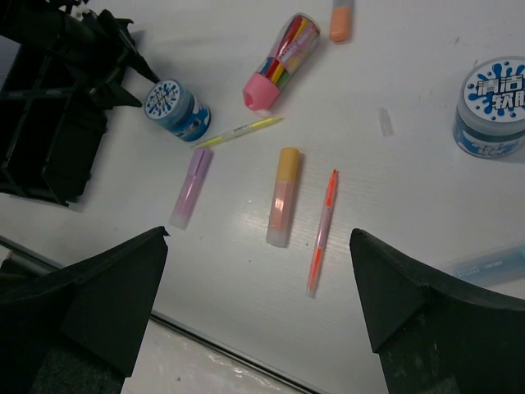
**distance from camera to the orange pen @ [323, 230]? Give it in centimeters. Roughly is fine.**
36 centimeters

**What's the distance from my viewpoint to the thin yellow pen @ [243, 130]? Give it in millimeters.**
443 millimeters

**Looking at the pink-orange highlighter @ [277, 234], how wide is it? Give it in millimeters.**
25 millimeters

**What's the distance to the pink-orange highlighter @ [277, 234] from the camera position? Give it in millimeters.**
372 millimeters

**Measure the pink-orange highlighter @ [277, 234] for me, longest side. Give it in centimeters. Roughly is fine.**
12 centimeters

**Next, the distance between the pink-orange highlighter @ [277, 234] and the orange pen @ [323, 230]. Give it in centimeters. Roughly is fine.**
5 centimeters

